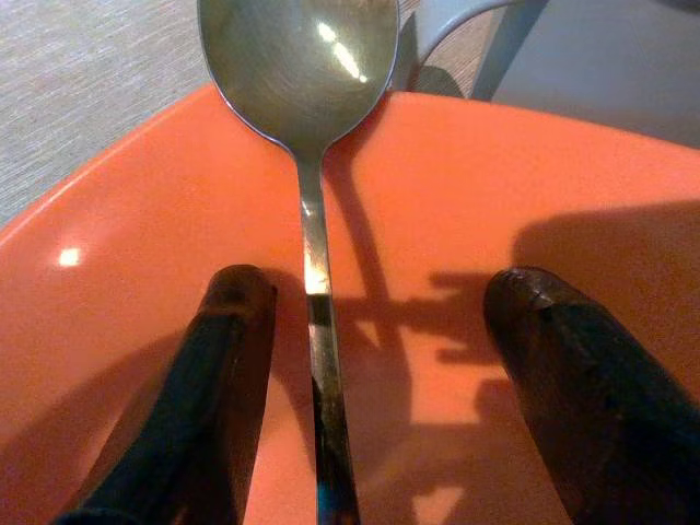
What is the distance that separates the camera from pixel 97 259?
0.302ft

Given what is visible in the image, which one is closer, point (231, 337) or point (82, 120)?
point (231, 337)

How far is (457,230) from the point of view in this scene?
0.322 feet

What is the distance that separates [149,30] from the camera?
0.19 metres

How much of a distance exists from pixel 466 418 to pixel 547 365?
3.3 cm

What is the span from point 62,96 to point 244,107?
0.422ft

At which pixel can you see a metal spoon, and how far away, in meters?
(312, 164), 0.095 meters

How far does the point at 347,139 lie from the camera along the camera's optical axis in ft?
0.32

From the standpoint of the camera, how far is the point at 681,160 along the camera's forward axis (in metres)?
0.09

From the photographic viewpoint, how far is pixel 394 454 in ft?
0.33

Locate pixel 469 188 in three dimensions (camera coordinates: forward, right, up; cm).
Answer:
(9.6, 2.7, 1.5)

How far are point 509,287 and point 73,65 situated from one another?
193mm

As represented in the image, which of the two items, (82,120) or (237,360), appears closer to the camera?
(237,360)

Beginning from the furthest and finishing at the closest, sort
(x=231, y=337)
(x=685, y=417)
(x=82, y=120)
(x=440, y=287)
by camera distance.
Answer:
(x=82, y=120)
(x=440, y=287)
(x=231, y=337)
(x=685, y=417)

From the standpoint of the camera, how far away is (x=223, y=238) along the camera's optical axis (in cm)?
9.7

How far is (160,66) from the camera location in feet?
0.60

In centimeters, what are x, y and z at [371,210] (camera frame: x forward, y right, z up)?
(10.0, 0.5, 1.0)

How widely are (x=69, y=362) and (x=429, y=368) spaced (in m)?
0.08
